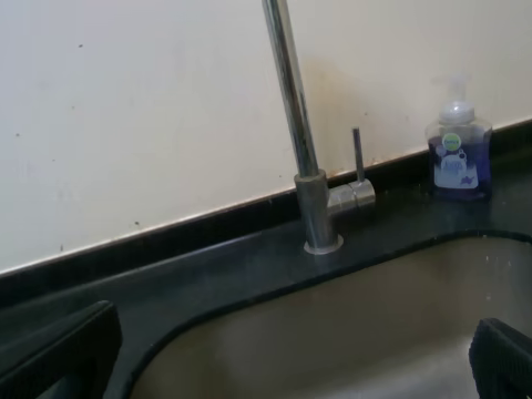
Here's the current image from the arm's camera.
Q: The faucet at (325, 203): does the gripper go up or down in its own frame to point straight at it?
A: Down
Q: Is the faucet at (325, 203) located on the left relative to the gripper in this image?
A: No
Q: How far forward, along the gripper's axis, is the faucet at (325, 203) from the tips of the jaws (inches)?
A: 12.2 inches
